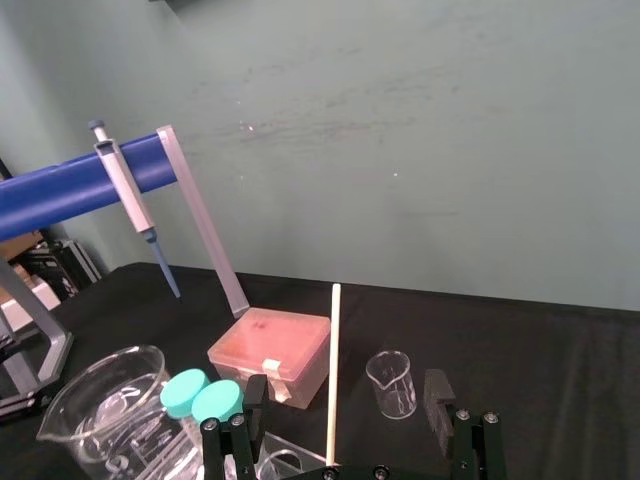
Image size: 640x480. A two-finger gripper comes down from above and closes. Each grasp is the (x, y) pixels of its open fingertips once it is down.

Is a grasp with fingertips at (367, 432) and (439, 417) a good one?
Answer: No

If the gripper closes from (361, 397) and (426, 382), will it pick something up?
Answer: Yes

